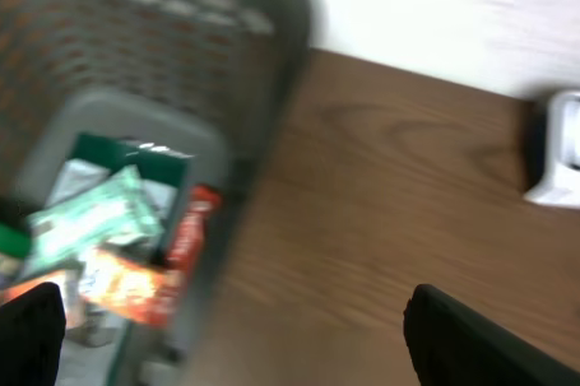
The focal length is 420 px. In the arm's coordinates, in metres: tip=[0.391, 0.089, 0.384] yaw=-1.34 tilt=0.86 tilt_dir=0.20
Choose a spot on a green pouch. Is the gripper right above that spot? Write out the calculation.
Green pouch: pixel (94, 221)
Spot straight below the gripper: (216, 329)
Gap right in the picture ≈ -0.131 m
Gap up in the picture ≈ 0.105 m
Picture right, in the arm's axes = (cos(yaw), sin(yaw)) = (cos(-1.34), sin(-1.34)) = (0.229, -0.973)
Picture up, in the arm's axes = (-sin(yaw), cos(yaw)) = (0.973, 0.229)
Move = gap right × picture right + gap up × picture up = -0.131 × (0.229, -0.973) + 0.105 × (0.973, 0.229) = (0.072, 0.152) m
Goal = tip + move = (0.391, 0.089) + (0.072, 0.152) = (0.463, 0.241) m
Distance to move = √(0.072² + 0.152²) = 0.168 m
Lined up (within 0.02 m)? 0.168 ≥ 0.02, so no
